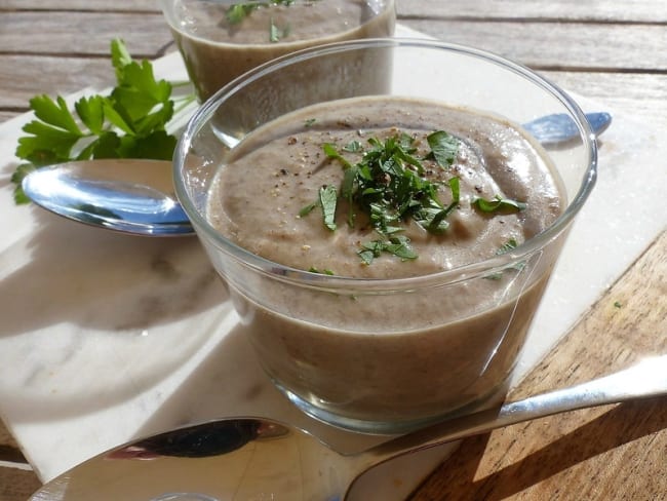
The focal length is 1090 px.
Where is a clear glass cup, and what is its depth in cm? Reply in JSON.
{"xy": [381, 316], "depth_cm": 19.7}
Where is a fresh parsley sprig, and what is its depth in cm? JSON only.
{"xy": [102, 121], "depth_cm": 29.4}
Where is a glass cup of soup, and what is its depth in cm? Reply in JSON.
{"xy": [384, 223], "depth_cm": 21.5}
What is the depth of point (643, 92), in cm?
32.2
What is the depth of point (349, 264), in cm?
20.8
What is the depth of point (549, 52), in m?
0.356
